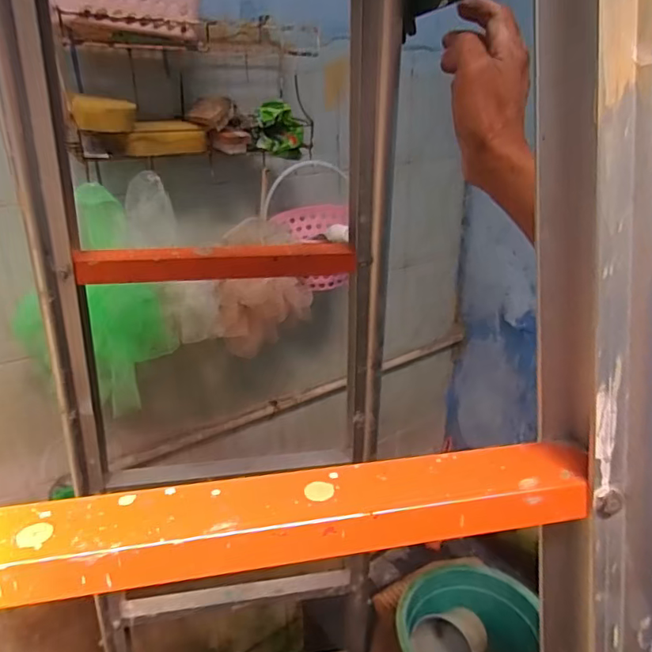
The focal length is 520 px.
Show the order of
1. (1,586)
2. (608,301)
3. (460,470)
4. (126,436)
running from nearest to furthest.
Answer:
(1,586)
(608,301)
(460,470)
(126,436)

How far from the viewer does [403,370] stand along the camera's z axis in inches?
58.06

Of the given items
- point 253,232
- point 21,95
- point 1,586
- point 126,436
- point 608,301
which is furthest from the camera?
point 126,436

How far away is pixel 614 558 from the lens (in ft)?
0.679

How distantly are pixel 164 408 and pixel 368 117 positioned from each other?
826mm

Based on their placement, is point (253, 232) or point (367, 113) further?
point (253, 232)

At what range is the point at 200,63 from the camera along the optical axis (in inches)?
34.56

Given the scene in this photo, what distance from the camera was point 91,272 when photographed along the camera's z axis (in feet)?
1.554

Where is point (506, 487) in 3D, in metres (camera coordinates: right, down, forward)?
(0.069, 0.062, 0.197)

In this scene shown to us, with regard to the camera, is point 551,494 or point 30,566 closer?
point 30,566

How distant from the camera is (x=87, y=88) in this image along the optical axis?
0.810 m

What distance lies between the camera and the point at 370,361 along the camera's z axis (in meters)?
0.592

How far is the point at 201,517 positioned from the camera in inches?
7.14

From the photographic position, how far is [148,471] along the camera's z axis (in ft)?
2.135

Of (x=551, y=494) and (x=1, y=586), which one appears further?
(x=551, y=494)

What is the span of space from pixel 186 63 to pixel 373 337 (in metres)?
0.611

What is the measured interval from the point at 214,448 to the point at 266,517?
3.268ft

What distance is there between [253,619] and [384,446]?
1.960 feet

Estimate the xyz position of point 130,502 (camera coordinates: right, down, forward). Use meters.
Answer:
(-0.072, 0.065, 0.190)

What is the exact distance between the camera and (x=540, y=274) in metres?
0.214

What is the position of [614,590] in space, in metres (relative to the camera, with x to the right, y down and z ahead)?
(0.117, 0.108, 0.210)

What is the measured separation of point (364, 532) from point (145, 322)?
0.648 m

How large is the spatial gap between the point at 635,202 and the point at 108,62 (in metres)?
0.860
